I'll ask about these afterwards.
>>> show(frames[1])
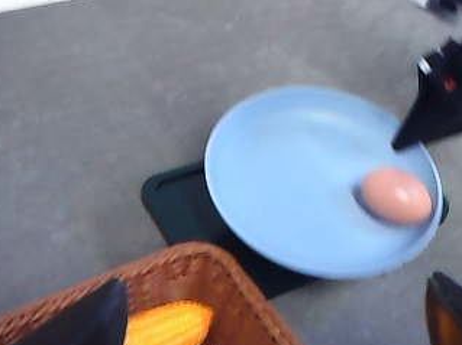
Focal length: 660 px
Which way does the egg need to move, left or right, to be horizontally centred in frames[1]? left
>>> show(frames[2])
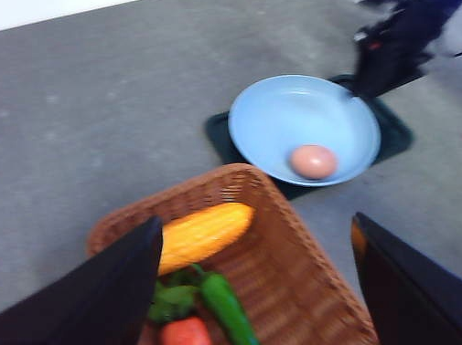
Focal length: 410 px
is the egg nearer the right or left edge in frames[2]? right
